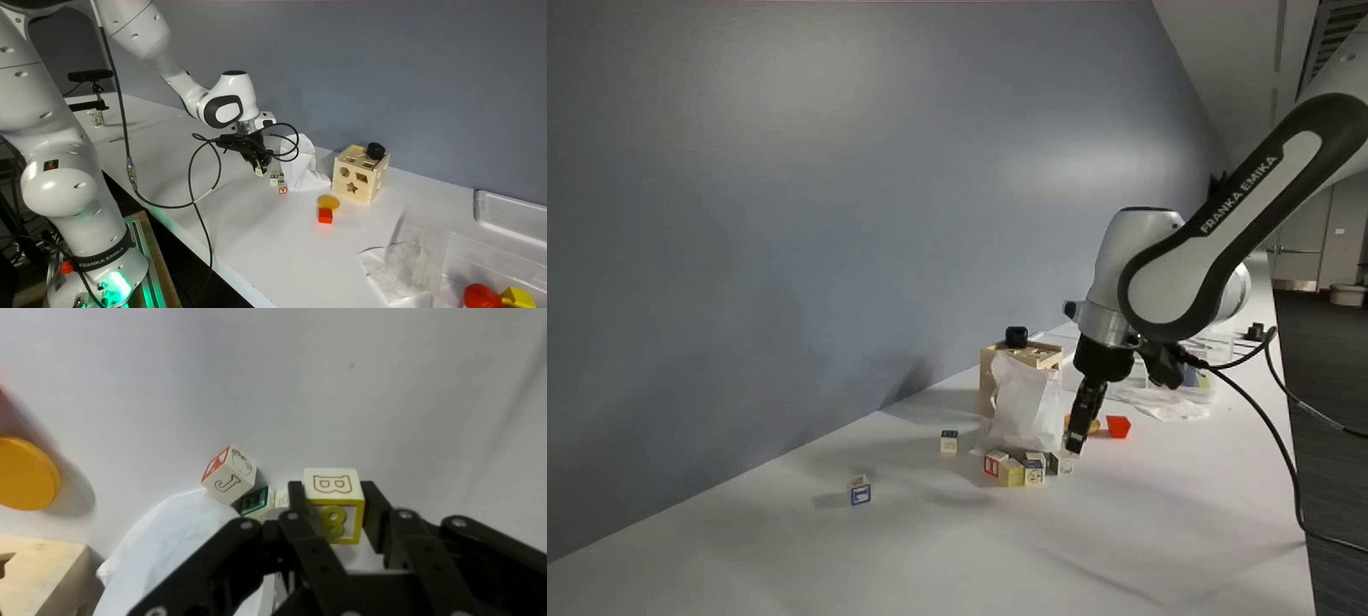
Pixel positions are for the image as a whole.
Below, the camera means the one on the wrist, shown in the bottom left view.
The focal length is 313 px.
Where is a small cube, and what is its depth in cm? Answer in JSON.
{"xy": [334, 504], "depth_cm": 14.9}
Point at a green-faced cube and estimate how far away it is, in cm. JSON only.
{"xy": [256, 503], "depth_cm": 26.3}
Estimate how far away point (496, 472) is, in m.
0.257
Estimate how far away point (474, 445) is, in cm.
24.5
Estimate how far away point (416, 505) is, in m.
0.278
